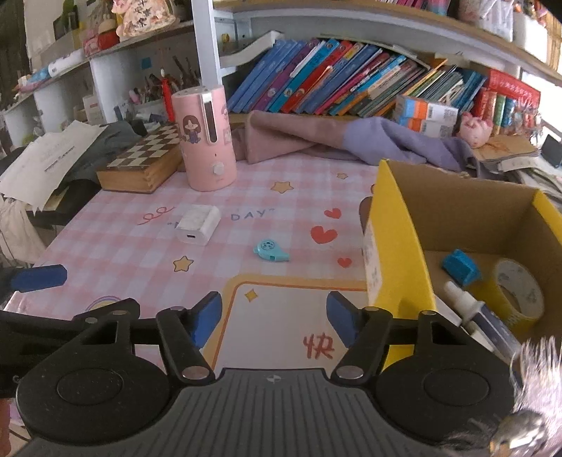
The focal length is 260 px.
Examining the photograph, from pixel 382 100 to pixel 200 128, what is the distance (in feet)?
1.415

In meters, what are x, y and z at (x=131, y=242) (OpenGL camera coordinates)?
(-0.202, -0.012, -0.339)

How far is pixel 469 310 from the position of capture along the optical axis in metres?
0.195

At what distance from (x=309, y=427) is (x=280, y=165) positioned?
0.462 m

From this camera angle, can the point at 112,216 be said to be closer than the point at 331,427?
No

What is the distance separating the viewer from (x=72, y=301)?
25.9 cm

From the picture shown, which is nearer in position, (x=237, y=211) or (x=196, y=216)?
(x=196, y=216)

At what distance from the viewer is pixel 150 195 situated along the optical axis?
1.398 ft

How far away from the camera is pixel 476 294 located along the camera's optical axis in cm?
23.0

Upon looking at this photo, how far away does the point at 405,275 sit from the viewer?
15.6 centimetres

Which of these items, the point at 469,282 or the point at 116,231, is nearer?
the point at 469,282

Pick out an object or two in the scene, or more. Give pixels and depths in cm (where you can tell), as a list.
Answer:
- blue block [460, 266]: 24.1 cm
- white tube [471, 309]: 19.5 cm
- white charger block [197, 225]: 31.6 cm
- tape roll [520, 292]
- yellow cardboard box [393, 253]: 18.4 cm

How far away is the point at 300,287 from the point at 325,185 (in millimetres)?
206

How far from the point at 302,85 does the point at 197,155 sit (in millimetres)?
331

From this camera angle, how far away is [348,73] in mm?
496

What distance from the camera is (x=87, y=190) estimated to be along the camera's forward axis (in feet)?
1.540

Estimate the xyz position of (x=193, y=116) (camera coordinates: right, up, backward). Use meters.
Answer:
(-0.111, 0.165, -0.334)

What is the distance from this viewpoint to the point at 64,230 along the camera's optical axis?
373 mm
